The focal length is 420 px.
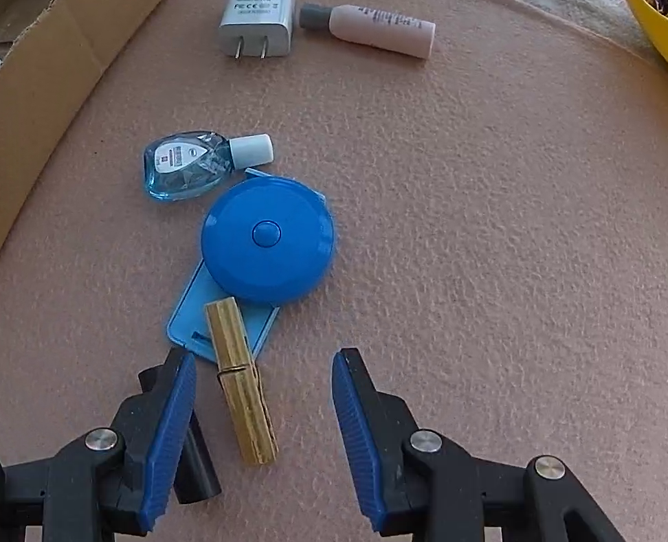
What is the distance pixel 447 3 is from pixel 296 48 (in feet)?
0.348

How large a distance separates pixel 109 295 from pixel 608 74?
1.021ft

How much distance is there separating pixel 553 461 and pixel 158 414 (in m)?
0.085

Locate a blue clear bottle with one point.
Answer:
(191, 165)

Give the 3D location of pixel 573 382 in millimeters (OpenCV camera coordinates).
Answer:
(104, 48, 157)

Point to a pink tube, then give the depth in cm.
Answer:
[377,31], 19.0 cm

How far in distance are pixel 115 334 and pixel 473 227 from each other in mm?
157

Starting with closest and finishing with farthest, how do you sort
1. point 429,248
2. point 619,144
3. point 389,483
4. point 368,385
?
point 389,483 → point 368,385 → point 429,248 → point 619,144

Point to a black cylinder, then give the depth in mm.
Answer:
[195, 468], 132 mm

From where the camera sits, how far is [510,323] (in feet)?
0.537

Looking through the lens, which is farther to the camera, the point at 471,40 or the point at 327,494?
the point at 471,40

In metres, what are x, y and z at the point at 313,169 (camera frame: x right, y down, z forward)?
(-0.008, -0.044, 0.181)

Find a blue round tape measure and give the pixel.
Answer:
(267,241)

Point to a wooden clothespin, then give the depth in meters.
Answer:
(240, 384), 0.138 meters

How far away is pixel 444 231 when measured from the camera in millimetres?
174

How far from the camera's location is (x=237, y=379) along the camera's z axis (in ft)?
0.455

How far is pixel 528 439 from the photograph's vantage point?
150 mm

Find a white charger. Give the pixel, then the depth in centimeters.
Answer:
[258,16], 18.2 centimeters

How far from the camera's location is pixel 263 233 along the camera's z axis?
0.152 m

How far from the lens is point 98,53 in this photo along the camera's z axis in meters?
0.178

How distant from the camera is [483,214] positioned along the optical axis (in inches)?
6.98

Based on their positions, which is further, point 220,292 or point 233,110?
point 233,110

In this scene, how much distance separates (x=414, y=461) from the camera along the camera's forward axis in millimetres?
77
